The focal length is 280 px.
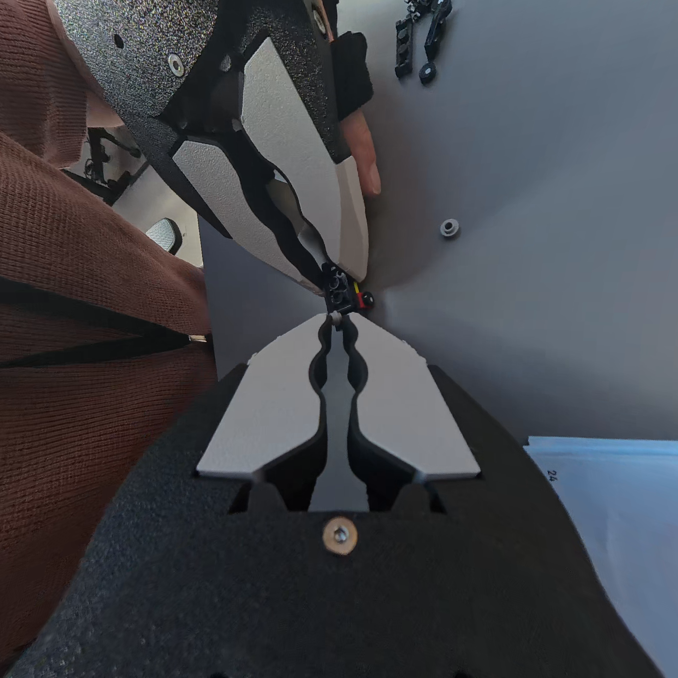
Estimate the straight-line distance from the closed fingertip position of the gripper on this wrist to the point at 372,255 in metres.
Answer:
0.041

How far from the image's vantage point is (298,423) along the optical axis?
74 millimetres

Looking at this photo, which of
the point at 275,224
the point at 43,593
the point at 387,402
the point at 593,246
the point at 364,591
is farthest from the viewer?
the point at 43,593

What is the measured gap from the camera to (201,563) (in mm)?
46

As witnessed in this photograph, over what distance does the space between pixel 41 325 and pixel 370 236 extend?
0.217 m

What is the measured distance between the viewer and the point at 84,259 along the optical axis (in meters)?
0.216

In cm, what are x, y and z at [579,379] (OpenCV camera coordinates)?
(8.8, 1.5, 10.5)

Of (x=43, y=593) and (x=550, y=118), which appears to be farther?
(x=43, y=593)

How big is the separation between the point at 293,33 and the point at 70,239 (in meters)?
0.225

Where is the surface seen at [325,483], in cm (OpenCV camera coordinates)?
(-0.8, 8.2, 16.1)

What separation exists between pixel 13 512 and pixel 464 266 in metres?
0.267

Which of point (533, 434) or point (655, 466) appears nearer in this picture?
point (655, 466)

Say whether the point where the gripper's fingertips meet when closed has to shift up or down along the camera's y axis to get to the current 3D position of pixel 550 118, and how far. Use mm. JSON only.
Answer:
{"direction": "up", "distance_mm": 78}

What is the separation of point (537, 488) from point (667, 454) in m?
0.067

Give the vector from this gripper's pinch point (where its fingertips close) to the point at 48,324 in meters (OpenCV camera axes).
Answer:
(-0.190, 0.001, 0.044)

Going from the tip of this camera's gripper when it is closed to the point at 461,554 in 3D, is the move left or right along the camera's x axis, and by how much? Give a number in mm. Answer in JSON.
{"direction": "right", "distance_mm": 21}

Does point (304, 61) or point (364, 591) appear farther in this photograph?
point (304, 61)

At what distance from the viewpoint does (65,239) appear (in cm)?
20.9

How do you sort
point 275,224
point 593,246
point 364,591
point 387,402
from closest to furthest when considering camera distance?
point 364,591 → point 387,402 → point 593,246 → point 275,224

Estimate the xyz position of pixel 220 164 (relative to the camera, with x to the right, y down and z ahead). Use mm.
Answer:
(-50, -74, 120)

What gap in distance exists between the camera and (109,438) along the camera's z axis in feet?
0.643

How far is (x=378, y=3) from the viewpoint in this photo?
0.531 ft

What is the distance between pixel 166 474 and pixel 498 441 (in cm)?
7.8

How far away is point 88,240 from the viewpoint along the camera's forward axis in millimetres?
225

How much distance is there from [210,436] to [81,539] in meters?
0.209

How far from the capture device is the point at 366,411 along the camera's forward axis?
0.256 ft

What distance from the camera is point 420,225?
5.56 inches
